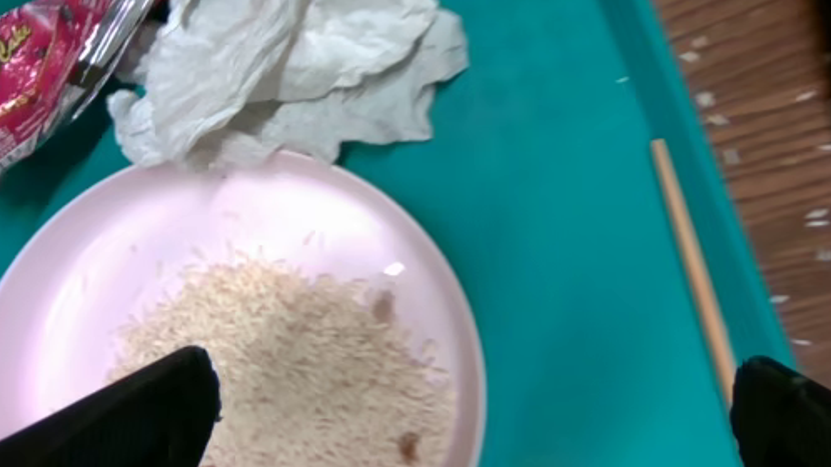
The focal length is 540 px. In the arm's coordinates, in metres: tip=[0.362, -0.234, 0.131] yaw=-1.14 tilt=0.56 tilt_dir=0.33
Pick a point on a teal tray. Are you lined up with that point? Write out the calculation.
Teal tray: pixel (529, 190)
Where the gripper would land: (454, 305)
Error right in the picture ≈ 0.032 m
Error up in the picture ≈ 0.046 m
Picture right, in the arm's axes = (cos(yaw), sin(yaw)) = (cos(-1.14), sin(-1.14)) = (0.418, -0.909)
Picture up, in the arm's axes = (-sin(yaw), cos(yaw)) = (0.909, 0.418)
Move = error right * picture right + error up * picture up = 0.032 * (0.418, -0.909) + 0.046 * (0.909, 0.418) = (0.055, -0.010) m
Goal = tip + move = (0.362, -0.234) + (0.055, -0.010) = (0.417, -0.244) m
Distance to move = sqrt(0.055^2 + (-0.010)^2) = 0.056 m
Lined up (within 0.02 m)? 0.056 >= 0.02, so no
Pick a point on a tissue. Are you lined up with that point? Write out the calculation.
Tissue: pixel (306, 45)
Where the gripper would land: (454, 305)
Error right in the picture ≈ -0.057 m
Error up in the picture ≈ 0.097 m
Picture right, in the arm's axes = (cos(yaw), sin(yaw)) = (cos(-1.14), sin(-1.14)) = (0.418, -0.909)
Picture up, in the arm's axes = (-sin(yaw), cos(yaw)) = (0.909, 0.418)
Move = error right * picture right + error up * picture up = -0.057 * (0.418, -0.909) + 0.097 * (0.909, 0.418) = (0.064, 0.092) m
Goal = tip + move = (0.362, -0.234) + (0.064, 0.092) = (0.426, -0.142) m
Distance to move = sqrt(0.064^2 + 0.092^2) = 0.112 m
Lined up (within 0.02 m)? 0.112 >= 0.02, so no
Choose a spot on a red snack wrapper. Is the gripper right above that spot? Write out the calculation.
Red snack wrapper: pixel (29, 69)
Where the gripper would land: (454, 305)
Error right in the picture ≈ -0.159 m
Error up in the picture ≈ 0.086 m
Picture right, in the arm's axes = (cos(yaw), sin(yaw)) = (cos(-1.14), sin(-1.14)) = (0.418, -0.909)
Picture up, in the arm's axes = (-sin(yaw), cos(yaw)) = (0.909, 0.418)
Move = error right * picture right + error up * picture up = -0.159 * (0.418, -0.909) + 0.086 * (0.909, 0.418) = (0.012, 0.180) m
Goal = tip + move = (0.362, -0.234) + (0.012, 0.180) = (0.374, -0.054) m
Distance to move = sqrt(0.012^2 + 0.180^2) = 0.180 m
Lined up (within 0.02 m)? 0.180 >= 0.02, so no
